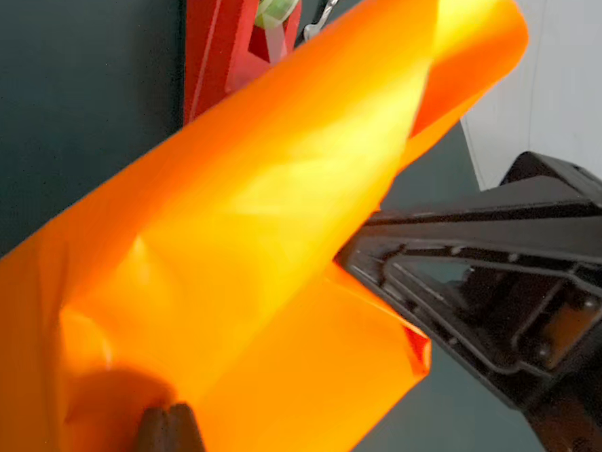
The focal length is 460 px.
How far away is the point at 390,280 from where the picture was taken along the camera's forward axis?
0.582 feet

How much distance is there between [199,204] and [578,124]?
72.2 centimetres

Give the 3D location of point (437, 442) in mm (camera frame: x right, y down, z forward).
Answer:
(112, 180, 491)

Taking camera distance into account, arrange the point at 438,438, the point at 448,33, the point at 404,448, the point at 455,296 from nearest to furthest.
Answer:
1. the point at 448,33
2. the point at 455,296
3. the point at 404,448
4. the point at 438,438

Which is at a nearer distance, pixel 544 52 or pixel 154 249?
pixel 154 249

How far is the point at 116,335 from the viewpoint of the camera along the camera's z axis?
8.3cm

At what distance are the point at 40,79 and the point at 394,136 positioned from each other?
0.688 feet

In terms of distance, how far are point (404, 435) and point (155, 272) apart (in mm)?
412

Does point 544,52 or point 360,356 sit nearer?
point 360,356

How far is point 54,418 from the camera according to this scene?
8.2 centimetres

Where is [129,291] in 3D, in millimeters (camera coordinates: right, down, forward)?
(-32, 12, 82)

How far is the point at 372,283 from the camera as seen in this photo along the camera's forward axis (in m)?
0.177

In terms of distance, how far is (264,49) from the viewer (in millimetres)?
292

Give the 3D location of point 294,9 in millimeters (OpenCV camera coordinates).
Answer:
(-6, -133, 299)

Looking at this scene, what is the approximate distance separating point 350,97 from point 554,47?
71.4 cm

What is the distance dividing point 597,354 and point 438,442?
34.6 cm

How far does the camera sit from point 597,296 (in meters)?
0.173

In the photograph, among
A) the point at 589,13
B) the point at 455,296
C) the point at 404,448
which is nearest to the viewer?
the point at 455,296

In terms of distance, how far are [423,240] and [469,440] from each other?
43.2 centimetres

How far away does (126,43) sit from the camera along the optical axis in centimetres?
27.3

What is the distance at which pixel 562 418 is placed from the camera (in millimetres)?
187

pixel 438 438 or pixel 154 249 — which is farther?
pixel 438 438

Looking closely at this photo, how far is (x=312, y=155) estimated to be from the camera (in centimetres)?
9.1
